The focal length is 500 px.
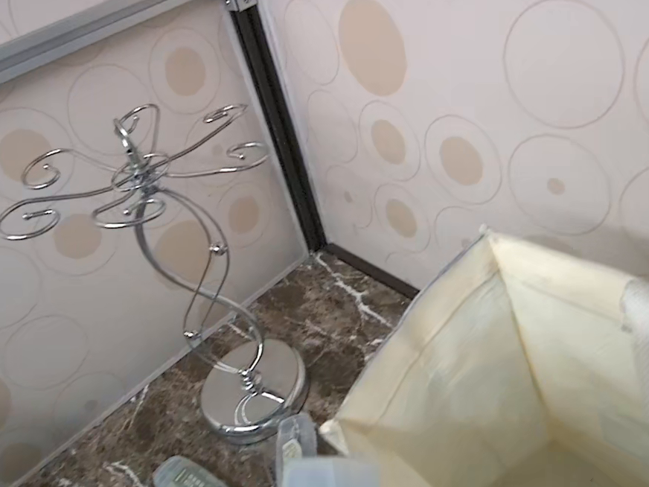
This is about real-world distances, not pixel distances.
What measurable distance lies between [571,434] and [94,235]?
0.599 metres

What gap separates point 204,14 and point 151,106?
0.441ft

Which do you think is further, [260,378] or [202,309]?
[202,309]

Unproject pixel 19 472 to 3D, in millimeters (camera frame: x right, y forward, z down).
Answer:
(-430, 696, 302)

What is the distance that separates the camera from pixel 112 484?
1.978ft

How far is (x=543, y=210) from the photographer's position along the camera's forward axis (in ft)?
1.669

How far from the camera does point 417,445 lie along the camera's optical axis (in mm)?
312

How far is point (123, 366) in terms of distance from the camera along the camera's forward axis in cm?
75.2

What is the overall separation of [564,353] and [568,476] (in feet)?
0.594

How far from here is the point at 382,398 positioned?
281mm

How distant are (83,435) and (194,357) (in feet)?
0.564

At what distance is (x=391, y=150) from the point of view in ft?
2.104

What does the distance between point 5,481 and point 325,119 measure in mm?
649

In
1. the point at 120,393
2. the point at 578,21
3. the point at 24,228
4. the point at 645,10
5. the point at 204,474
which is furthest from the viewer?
the point at 120,393

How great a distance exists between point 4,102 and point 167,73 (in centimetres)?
19.3

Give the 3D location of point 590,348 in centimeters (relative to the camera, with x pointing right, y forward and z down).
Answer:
(17.1, 31.8, 6.4)

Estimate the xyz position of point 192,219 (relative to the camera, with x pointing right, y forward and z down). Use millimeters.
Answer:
(-199, 756, -33)

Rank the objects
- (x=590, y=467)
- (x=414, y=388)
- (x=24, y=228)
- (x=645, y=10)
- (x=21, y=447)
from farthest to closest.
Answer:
1. (x=21, y=447)
2. (x=24, y=228)
3. (x=590, y=467)
4. (x=645, y=10)
5. (x=414, y=388)

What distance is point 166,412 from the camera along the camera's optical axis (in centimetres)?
67.0

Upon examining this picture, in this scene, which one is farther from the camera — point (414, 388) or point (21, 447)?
point (21, 447)

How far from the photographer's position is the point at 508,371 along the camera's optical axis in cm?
35.9

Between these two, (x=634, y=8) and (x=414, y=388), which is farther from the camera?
(x=634, y=8)

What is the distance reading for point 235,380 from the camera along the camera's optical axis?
25.79 inches
